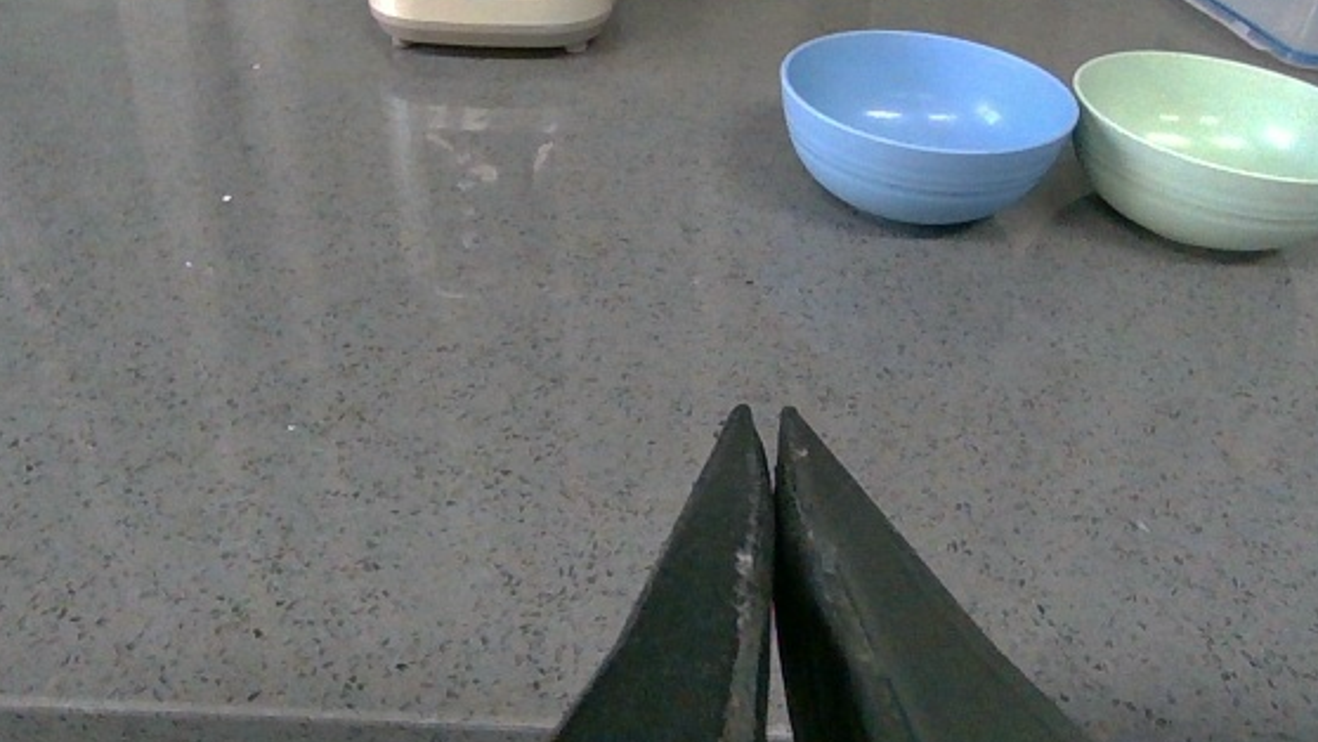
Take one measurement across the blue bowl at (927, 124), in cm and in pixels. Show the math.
Physical size ~ 11.9 cm
Opposite edges: (784, 119), (1071, 139)
Size in pixels = sqrt((1071 - 784)**2 + (139 - 119)**2) = 288 px
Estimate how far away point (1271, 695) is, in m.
0.241
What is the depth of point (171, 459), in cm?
29.3
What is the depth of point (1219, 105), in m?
0.469
